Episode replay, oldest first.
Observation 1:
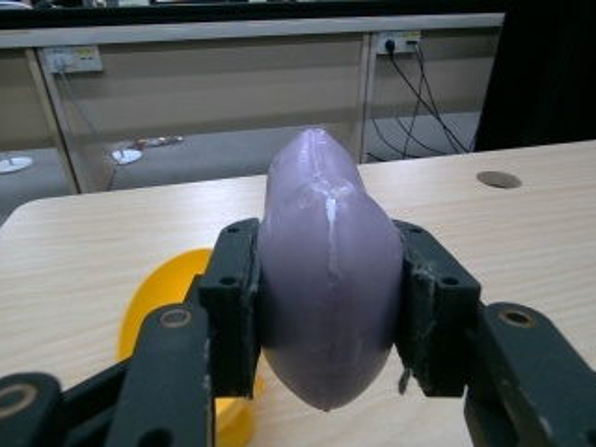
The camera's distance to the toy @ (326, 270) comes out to seven centimetres.
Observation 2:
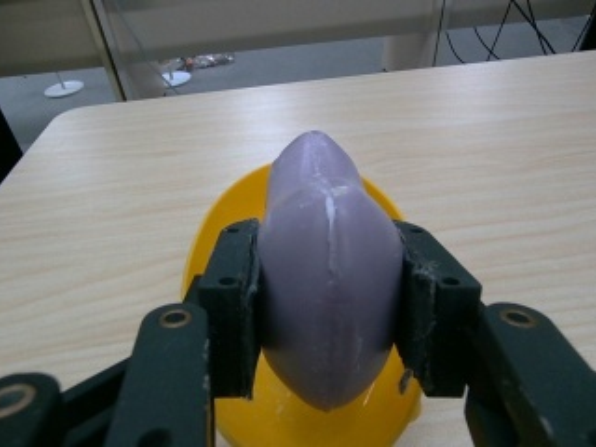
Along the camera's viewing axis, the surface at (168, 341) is six centimetres out.
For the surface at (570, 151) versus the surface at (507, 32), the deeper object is the surface at (507, 32).
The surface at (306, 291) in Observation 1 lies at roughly eight centimetres from the camera.
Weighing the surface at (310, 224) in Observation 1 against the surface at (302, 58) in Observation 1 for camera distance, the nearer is the surface at (310, 224) in Observation 1.
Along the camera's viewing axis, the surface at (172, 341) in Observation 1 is six centimetres out.
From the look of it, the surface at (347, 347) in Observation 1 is eight centimetres from the camera.
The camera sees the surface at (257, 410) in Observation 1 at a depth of twenty-two centimetres.
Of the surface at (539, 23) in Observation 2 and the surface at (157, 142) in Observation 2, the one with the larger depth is the surface at (539, 23) in Observation 2.
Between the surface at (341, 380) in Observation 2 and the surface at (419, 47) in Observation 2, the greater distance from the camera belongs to the surface at (419, 47) in Observation 2.
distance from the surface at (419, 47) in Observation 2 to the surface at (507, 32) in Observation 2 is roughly thirty-nine centimetres
